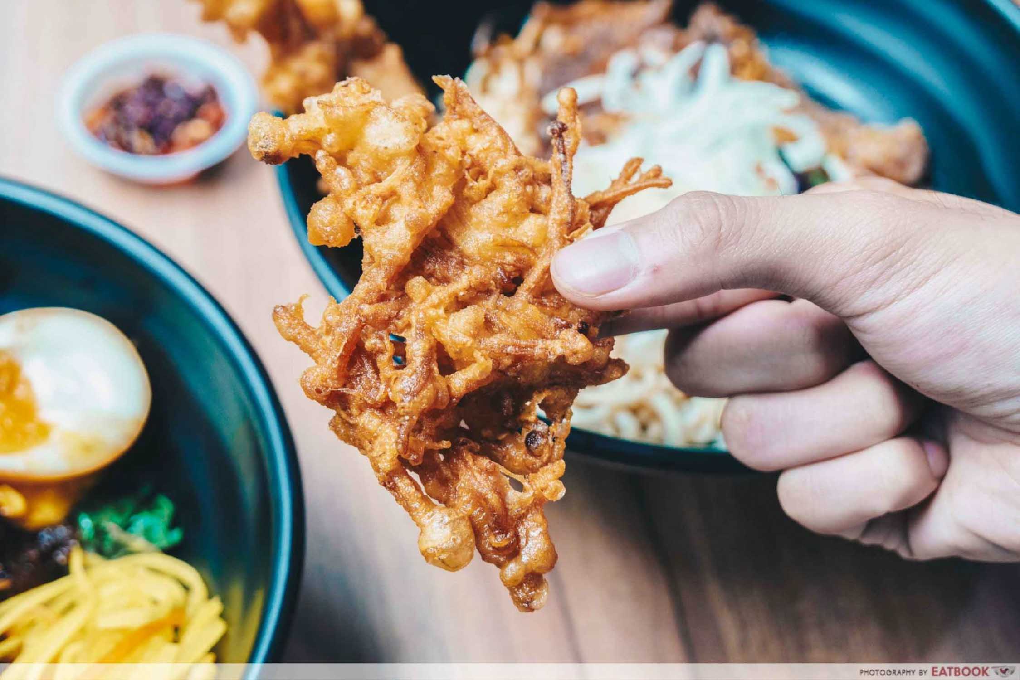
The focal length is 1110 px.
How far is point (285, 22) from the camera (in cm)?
37.5
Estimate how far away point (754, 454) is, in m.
0.33
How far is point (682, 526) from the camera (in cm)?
35.0
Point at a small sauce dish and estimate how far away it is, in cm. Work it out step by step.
Location: (130, 74)
Endpoints: (57, 104), (257, 98)
Apparent span = √((257 - 57)² + (104 - 98)²) = 200 px
Actual span ≈ 7.2 cm
Depth = focal length · actual span / apparent span = 1110 · 7.2 / 200 = 40.0 cm
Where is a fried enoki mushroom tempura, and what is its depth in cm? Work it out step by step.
Location: (452, 313)
Endpoints: (407, 97), (517, 607)
Apparent span = √((517 - 407)² + (607 - 97)²) = 522 px
Actual span ≈ 11.9 cm
Depth = focal length · actual span / apparent span = 1110 · 11.9 / 522 = 25.3 cm
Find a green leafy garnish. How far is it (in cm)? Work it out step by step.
Location: (129, 525)
Endpoints: (79, 532), (173, 520)
Apparent span = √((173 - 79)² + (532 - 520)²) = 95 px
Actual span ≈ 2.6 cm
Depth = focal length · actual span / apparent span = 1110 · 2.6 / 95 = 30.4 cm
